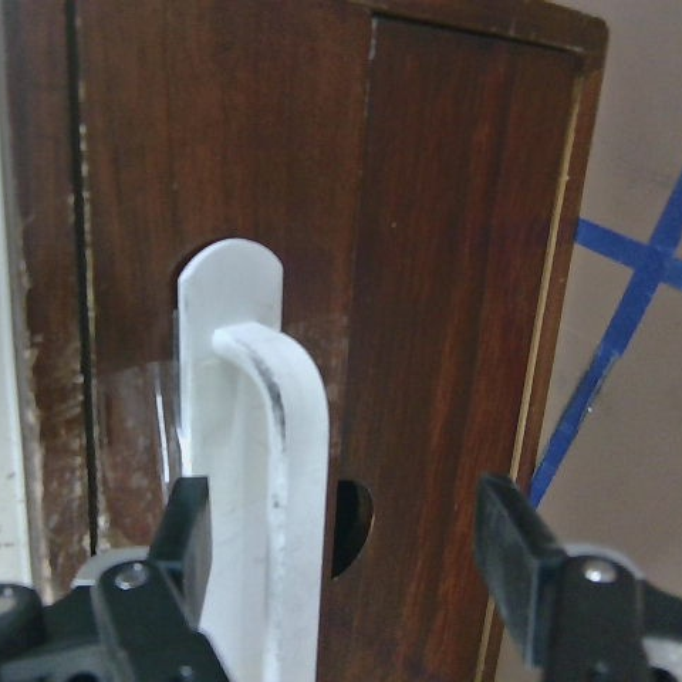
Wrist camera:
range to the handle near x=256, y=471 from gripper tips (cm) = 3.2
